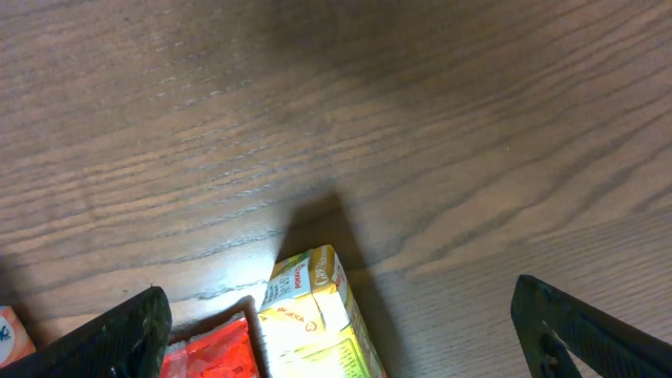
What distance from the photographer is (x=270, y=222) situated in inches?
7.87

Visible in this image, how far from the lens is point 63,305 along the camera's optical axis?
202 millimetres

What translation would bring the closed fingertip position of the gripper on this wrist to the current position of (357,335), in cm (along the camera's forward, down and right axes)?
(6.6, 3.5, 1.2)

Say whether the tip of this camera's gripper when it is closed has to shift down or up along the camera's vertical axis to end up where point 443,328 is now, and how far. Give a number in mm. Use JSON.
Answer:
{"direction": "down", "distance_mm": 54}

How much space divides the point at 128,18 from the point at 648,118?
0.300 m

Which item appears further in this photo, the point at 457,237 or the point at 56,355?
the point at 457,237

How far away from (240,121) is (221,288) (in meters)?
0.100

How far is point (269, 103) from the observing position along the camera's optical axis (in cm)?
19.0

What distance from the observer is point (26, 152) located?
189 millimetres

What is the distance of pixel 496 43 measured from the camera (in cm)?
19.0

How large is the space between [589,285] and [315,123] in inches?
7.86

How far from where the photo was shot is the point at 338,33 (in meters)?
0.186

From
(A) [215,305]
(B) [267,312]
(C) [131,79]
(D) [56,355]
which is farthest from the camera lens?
(A) [215,305]

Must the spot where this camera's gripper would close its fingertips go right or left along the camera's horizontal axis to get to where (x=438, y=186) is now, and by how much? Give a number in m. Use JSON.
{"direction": "right", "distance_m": 0.062}

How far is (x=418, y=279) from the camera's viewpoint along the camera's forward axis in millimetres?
209

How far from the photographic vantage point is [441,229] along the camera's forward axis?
8.05 inches

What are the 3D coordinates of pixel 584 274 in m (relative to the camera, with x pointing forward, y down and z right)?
(0.213, 0.055, 0.159)

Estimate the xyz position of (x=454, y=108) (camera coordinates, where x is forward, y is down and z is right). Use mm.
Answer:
(194, -45, 69)

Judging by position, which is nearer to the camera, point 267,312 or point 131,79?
point 267,312

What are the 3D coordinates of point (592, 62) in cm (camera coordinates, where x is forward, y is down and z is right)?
(19.3, -7.2, 14.9)

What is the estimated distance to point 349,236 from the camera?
0.203m

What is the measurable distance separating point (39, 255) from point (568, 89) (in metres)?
0.323

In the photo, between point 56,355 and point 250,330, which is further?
point 250,330

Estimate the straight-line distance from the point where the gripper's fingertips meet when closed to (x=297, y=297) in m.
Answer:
0.058

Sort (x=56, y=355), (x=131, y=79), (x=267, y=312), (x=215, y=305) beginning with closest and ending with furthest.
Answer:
(x=56, y=355)
(x=267, y=312)
(x=131, y=79)
(x=215, y=305)

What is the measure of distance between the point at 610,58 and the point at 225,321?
274 mm

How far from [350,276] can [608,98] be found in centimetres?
18.4
